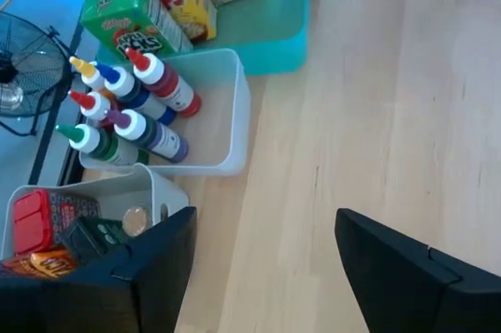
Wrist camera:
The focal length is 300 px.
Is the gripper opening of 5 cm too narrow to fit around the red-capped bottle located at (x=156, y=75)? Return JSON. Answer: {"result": false}
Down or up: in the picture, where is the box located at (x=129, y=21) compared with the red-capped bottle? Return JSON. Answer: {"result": "up"}
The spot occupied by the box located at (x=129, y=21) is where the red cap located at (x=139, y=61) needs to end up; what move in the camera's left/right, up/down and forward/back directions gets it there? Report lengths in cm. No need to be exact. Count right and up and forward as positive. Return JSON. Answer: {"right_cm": -2, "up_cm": 5, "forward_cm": 2}
